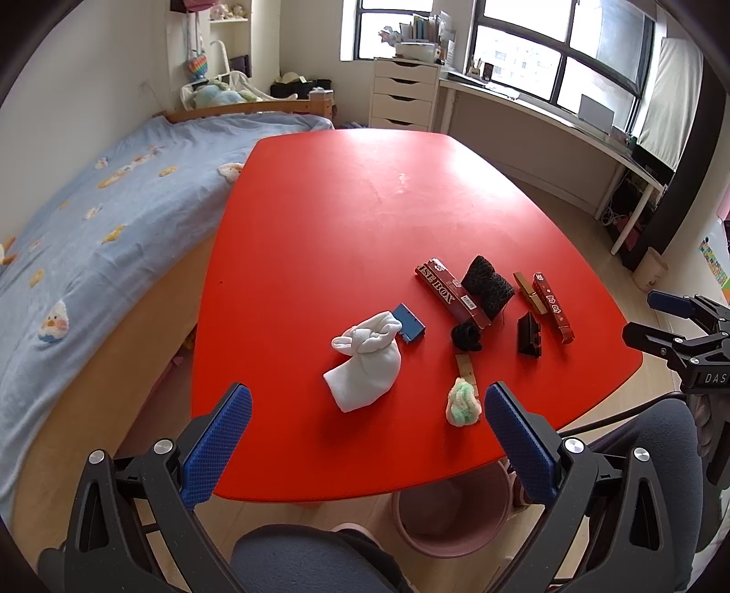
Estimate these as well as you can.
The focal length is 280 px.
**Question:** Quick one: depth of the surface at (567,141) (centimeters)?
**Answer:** Around 130.6 cm.

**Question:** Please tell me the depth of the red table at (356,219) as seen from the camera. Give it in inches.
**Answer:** Around 13.7 in.

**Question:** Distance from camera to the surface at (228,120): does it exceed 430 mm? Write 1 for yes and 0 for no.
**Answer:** 1

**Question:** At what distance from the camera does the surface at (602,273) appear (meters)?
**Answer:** Around 1.135 m.

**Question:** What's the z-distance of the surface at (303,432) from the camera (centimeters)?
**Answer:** Around 18.4 cm.

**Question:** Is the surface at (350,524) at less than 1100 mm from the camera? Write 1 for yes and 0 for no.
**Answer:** 1

